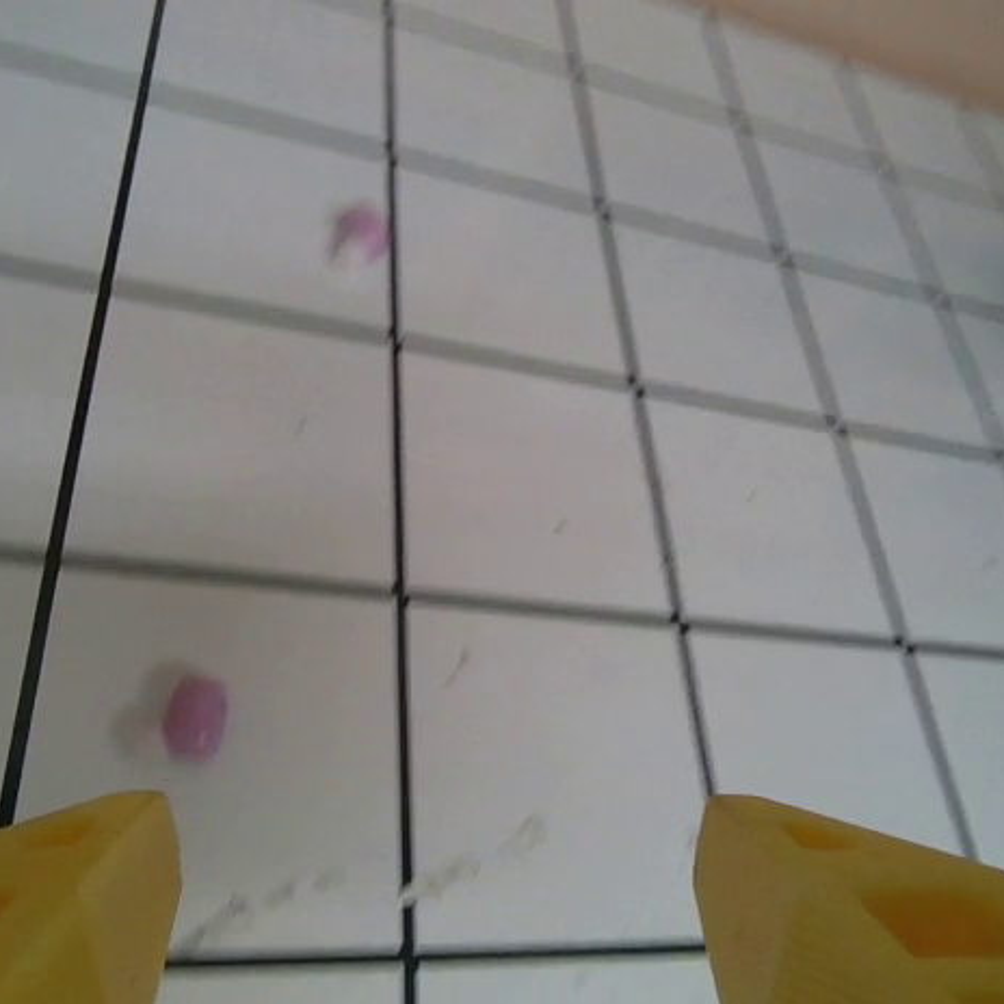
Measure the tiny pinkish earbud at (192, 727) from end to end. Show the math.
Physical span ≈ 2.1 cm
Edges: (185, 758), (205, 678)
Apparent span = √((205 - 185)² + (758 - 678)²) = 82 px
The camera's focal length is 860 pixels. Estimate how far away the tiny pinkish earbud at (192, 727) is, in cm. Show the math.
Depth = focal length × physical span / apparent span = 860 × 2.1 / 82 = 22.0 cm
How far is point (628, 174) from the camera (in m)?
0.406
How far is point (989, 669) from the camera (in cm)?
33.1
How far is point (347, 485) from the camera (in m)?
0.275
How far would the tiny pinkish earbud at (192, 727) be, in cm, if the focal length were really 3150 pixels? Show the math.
Depth = focal length × physical span / apparent span = 3150 × 2.1 / 82 = 80.7 cm
